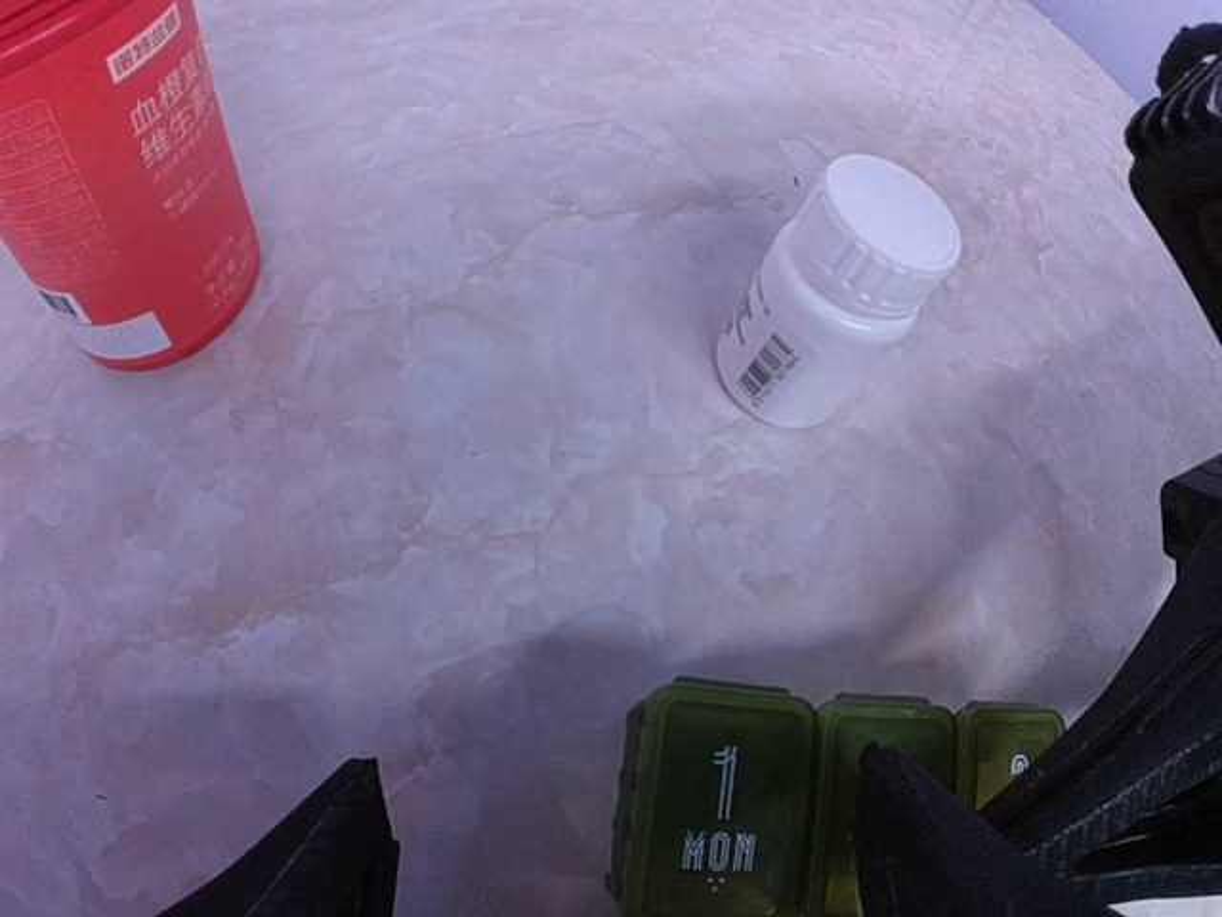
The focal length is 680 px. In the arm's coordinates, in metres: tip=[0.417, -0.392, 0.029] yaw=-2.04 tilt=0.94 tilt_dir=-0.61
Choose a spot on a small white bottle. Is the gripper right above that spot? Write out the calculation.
Small white bottle: at (846, 277)
Going straight down, the gripper lands at: (621, 793)
Offset right in the picture ≈ 0.036 m
Offset up in the picture ≈ 0.080 m
Picture right, in the arm's axes = (cos(yaw), sin(yaw)) = (cos(-2.04), sin(-2.04)) = (-0.452, -0.892)
Picture up, in the arm's axes = (-sin(yaw), cos(yaw)) = (0.892, -0.452)
Move = offset right · picture right + offset up · picture up = 0.036 · (-0.452, -0.892) + 0.080 · (0.892, -0.452) = (0.055, -0.068) m
Target = tip + move = (0.417, -0.392) + (0.055, -0.068) = (0.472, -0.460) m
Distance to move = √(0.055² + (-0.068)²) = 0.087 m
Lined up (within 0.02 m)? 0.087 ≥ 0.02, so no
